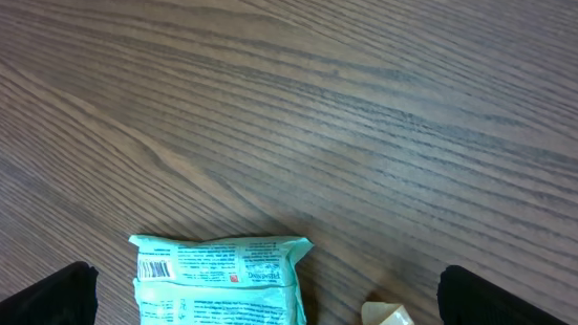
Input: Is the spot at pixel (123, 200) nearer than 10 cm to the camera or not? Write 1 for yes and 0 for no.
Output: 0
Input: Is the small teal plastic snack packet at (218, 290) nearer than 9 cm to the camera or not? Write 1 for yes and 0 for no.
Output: 0
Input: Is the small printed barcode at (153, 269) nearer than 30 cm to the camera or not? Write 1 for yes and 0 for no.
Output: 1
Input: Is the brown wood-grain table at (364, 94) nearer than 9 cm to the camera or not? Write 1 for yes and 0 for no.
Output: 0
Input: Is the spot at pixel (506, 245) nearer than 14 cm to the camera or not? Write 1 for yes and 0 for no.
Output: 0
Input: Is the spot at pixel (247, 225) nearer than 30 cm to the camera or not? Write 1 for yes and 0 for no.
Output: 1
